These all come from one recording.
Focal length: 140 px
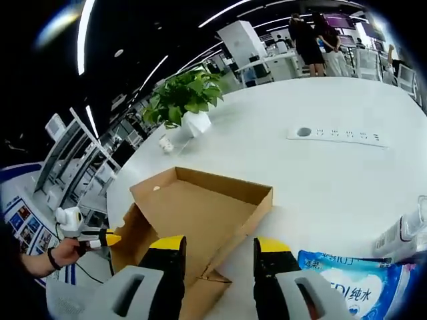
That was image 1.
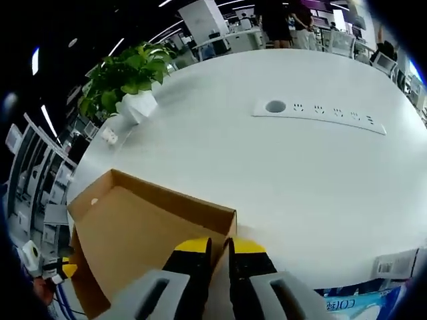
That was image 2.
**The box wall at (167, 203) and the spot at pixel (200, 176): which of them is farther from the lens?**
Probably the spot at pixel (200, 176).

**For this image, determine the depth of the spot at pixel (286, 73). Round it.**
About 30 centimeters.

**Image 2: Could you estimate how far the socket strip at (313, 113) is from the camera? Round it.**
I'd estimate 20 centimeters.

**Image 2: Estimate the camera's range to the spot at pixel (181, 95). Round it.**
The depth is 44 centimeters.

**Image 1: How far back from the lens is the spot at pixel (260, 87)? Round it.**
Estimated at 77 centimeters.

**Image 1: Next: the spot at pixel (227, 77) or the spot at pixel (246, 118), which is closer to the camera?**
The closer one is the spot at pixel (246, 118).

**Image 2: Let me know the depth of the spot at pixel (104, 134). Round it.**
Somewhere near 43 centimeters.

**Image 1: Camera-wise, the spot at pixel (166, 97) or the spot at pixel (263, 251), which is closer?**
The spot at pixel (263, 251) is closest.

